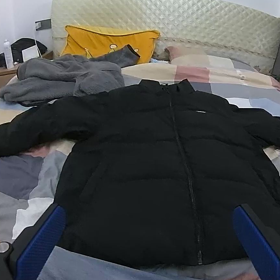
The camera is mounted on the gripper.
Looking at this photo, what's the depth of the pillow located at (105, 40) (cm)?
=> 111.5
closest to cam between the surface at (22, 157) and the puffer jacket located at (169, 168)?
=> puffer jacket located at (169, 168)
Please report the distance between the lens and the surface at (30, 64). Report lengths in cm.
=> 82.1
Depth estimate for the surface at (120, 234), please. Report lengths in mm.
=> 277
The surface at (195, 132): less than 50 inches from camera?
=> Yes
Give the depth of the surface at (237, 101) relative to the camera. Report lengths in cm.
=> 77.0
